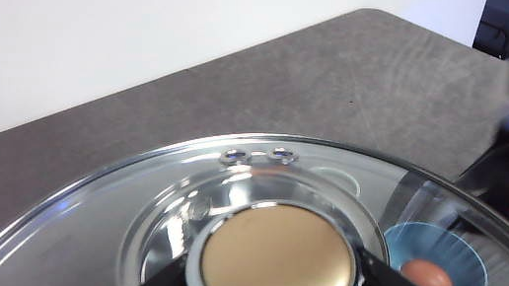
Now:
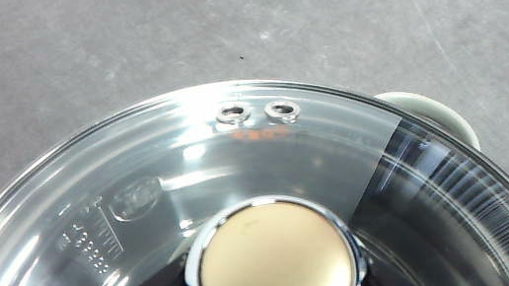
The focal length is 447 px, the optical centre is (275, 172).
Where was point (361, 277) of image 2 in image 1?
on the gripper
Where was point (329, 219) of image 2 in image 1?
moved
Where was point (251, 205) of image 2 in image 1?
moved
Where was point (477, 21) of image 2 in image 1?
[405, 132]
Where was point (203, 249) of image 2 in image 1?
moved
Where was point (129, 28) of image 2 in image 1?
[187, 131]
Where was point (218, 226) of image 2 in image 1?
moved
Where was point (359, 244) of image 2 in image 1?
on the gripper
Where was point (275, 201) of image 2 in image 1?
moved
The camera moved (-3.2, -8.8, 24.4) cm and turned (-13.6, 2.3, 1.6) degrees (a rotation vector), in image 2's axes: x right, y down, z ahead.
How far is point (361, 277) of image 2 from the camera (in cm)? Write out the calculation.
Match in image 1: it moves with the camera, so can't triangulate
Depth ≈ 10.9 cm
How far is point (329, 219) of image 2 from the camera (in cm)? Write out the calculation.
Match in image 1: it moved, so can't triangulate
Depth ≈ 11.0 cm
